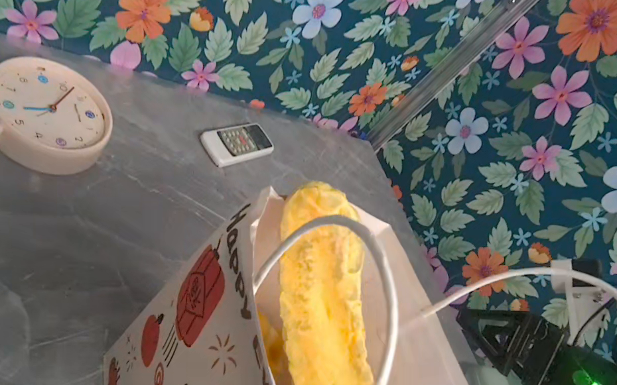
> Give me the difference in range between the surface at (89, 107) and the surface at (60, 150), the first being farther. A rough figure will do. Write numbers in words.
seven centimetres
> From where this photo was taken, how far away is the surface at (279, 78)? A rough figure will do. Write numbers in words.
eighty-one centimetres
> Say how far the surface at (279, 78) is from the surface at (89, 107). A rough figure will do. Write numbers in words.
thirty-seven centimetres
> Less than 35 centimetres between the lens and the surface at (44, 83)?
no
